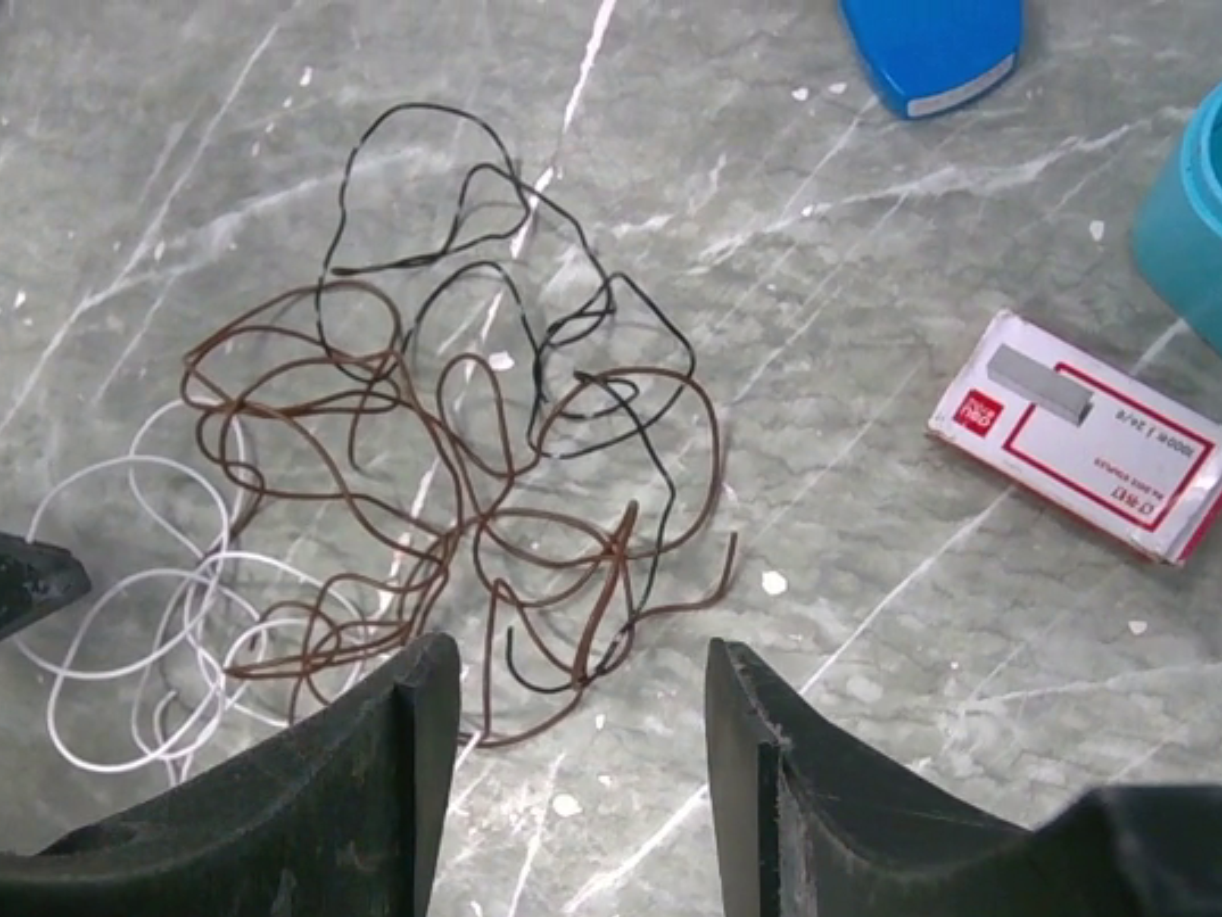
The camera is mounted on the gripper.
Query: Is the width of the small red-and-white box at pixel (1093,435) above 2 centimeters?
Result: yes
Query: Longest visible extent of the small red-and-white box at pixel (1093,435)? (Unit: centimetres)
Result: 7.2
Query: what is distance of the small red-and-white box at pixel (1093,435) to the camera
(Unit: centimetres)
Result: 25.3
